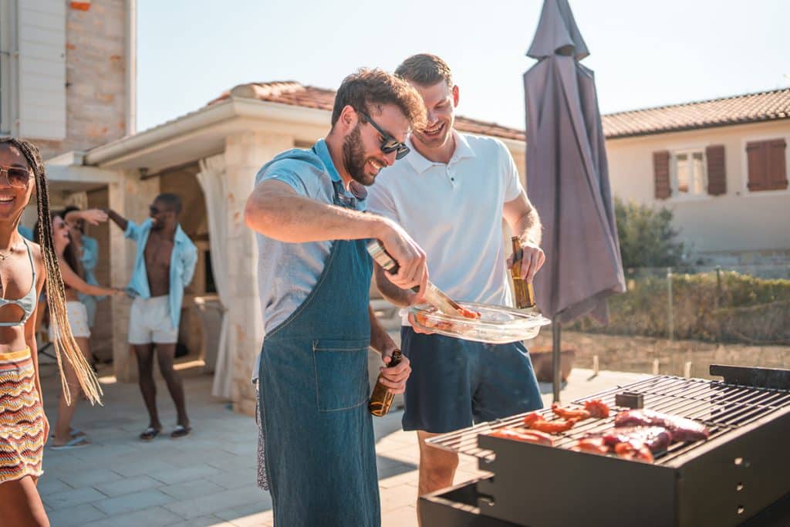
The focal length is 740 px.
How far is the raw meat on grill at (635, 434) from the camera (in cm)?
176.6
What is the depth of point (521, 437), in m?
1.789
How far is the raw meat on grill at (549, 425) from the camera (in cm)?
200.4
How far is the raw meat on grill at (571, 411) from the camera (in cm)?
217.4
